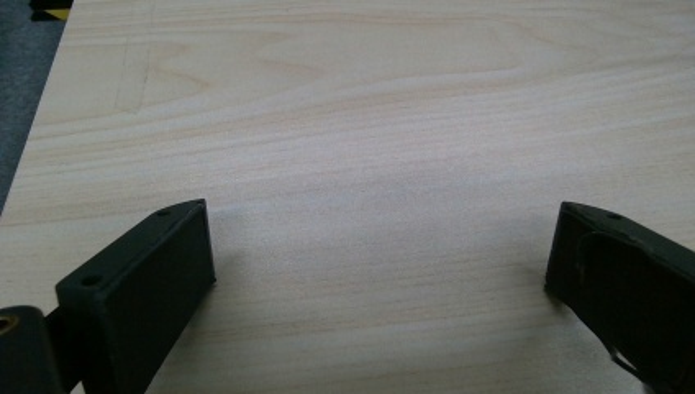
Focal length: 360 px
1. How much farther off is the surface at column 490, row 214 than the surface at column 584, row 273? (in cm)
About 3.3 centimeters
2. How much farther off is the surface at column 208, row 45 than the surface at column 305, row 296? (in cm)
About 4.3 centimeters
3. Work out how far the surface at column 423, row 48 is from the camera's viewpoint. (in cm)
About 13.6 centimeters
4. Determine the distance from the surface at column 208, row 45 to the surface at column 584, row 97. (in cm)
About 14.1 centimeters
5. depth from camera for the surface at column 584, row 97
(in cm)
About 12.5 centimeters
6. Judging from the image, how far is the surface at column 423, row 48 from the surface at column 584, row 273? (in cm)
About 9.9 centimeters
